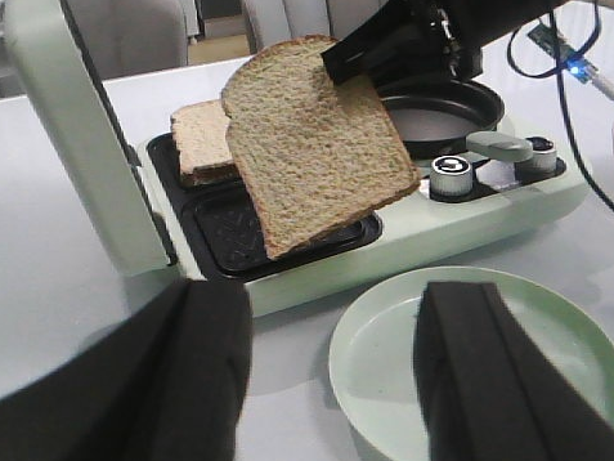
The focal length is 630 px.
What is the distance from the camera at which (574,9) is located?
1.059 m

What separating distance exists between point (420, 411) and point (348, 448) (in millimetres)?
48

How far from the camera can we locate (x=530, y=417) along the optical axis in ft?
0.258

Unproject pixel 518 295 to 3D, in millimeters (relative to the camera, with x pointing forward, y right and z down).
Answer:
(453, 152, 47)

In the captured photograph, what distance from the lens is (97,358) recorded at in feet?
0.288

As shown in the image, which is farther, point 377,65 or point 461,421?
point 377,65

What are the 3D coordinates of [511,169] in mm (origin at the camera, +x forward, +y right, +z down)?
(515, 170, -51)

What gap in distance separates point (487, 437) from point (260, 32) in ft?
4.133

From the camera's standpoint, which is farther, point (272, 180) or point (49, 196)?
point (49, 196)

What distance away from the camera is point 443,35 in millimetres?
365

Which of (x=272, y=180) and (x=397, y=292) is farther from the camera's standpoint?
(x=397, y=292)

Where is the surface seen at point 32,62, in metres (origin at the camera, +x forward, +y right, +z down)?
(0.307, -0.132, -0.081)

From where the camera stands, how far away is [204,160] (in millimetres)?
521

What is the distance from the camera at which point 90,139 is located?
32.7 cm

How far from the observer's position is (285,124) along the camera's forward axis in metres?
0.396

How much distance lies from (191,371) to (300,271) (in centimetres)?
33.6

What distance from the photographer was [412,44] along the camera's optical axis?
36.9 cm

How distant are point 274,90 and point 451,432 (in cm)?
34.0

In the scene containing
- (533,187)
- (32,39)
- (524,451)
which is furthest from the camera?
(533,187)

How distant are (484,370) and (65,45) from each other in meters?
0.284

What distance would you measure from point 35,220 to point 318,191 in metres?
0.345

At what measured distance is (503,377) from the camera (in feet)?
0.283

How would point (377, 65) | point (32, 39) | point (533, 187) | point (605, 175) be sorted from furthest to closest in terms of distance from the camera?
point (605, 175) → point (533, 187) → point (377, 65) → point (32, 39)
